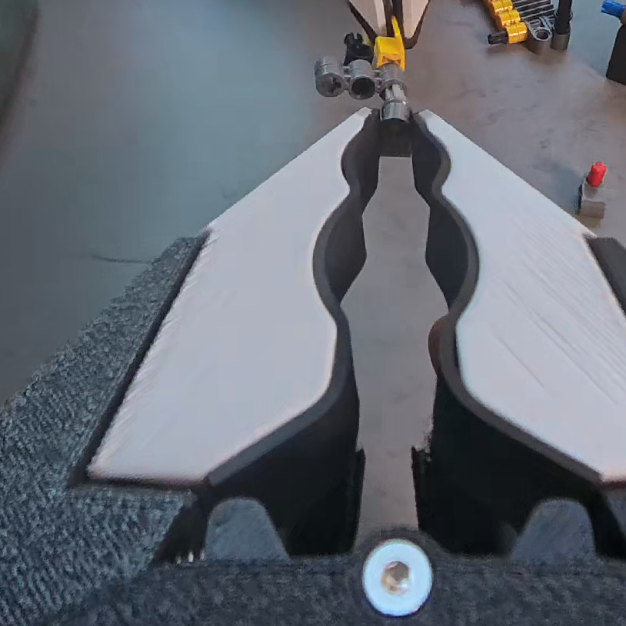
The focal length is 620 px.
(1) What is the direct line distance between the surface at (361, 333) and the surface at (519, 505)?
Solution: approx. 12.1 centimeters
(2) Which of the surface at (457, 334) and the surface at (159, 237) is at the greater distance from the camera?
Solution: the surface at (159, 237)
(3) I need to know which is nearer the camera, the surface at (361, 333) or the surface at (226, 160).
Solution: the surface at (361, 333)
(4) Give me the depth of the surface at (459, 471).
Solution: approx. 8.0 centimeters
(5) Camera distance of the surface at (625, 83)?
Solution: approx. 20.8 centimeters
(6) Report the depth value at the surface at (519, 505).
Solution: approx. 7.5 centimeters
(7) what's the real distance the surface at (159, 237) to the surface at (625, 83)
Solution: approx. 18.0 centimeters
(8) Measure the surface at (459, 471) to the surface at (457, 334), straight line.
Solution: approx. 1.6 centimeters
